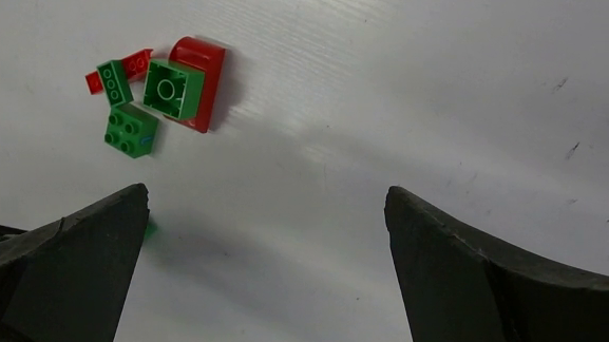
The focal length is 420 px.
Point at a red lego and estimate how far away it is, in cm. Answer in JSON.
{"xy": [194, 53], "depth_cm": 27.8}
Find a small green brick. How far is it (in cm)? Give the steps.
Pixel: (113, 76)
Edge pixels: (108, 63), (122, 104)
Size in pixels = √((122 − 108)² + (104 − 63)²) = 43 px
True size ≈ 3.1 cm
Depth = focal length × true size ÷ size in pixels = 420 × 3.1 ÷ 43 = 30.3 cm
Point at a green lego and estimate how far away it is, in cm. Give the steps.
Pixel: (173, 84)
Edge pixels: (146, 84), (199, 96)
Size in pixels = √((199 − 146)² + (96 − 84)²) = 54 px
True size ≈ 3.6 cm
Depth = focal length × true size ÷ size in pixels = 420 × 3.6 ÷ 54 = 28.0 cm
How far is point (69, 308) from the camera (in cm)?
9.7
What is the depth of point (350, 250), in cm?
28.5
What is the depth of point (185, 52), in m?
0.28
